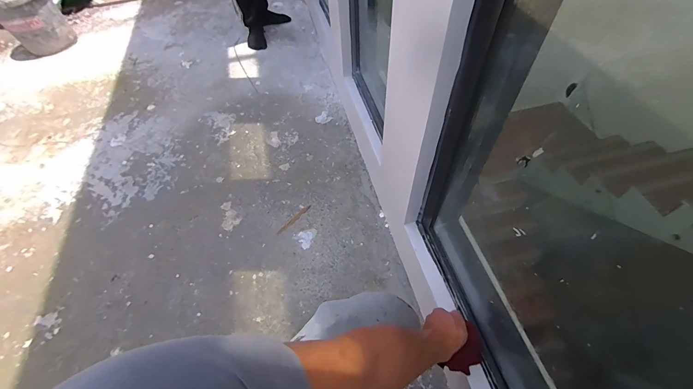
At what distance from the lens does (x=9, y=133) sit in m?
1.37

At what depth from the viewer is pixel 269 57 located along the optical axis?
1573 millimetres

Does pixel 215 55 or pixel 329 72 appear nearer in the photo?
pixel 329 72

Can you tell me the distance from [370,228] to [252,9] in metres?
1.34

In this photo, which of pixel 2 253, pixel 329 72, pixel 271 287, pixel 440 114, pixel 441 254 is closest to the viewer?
pixel 440 114

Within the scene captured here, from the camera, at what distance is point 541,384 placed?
0.54 m

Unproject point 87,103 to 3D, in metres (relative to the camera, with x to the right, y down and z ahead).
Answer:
(-1.210, -0.428, 1.416)

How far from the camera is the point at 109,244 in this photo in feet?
3.30

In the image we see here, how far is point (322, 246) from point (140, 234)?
62.6cm

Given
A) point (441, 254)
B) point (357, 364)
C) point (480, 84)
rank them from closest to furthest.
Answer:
point (357, 364), point (480, 84), point (441, 254)

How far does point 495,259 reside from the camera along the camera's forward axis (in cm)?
212.9

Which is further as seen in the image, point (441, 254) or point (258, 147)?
point (258, 147)

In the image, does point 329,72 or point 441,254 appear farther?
point 329,72

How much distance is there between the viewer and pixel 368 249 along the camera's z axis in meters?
0.94

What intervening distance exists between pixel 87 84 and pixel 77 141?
0.39 meters

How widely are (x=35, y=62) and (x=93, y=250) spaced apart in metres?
1.48

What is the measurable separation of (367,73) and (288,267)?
728 millimetres

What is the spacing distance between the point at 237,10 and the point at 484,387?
5.997 feet

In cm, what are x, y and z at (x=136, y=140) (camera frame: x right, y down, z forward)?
(-87.6, -22.6, 126.6)

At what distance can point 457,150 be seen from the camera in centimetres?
52.2

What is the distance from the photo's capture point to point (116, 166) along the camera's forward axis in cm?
120.3

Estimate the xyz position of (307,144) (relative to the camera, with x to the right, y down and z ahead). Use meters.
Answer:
(-0.158, -0.199, 1.214)

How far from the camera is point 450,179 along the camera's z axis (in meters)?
0.58
